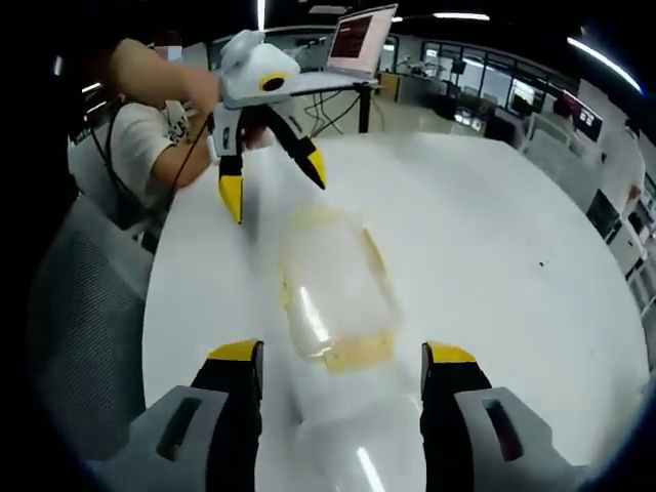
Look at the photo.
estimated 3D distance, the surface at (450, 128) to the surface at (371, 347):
160.4 inches
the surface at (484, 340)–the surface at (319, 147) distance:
18.8 inches
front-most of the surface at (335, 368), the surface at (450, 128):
the surface at (335, 368)
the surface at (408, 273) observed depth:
9.4 inches
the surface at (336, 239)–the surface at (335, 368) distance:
6.1 inches
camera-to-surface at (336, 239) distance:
10.7 inches
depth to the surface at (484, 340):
7.1 inches
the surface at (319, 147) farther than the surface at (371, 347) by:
10.7 inches
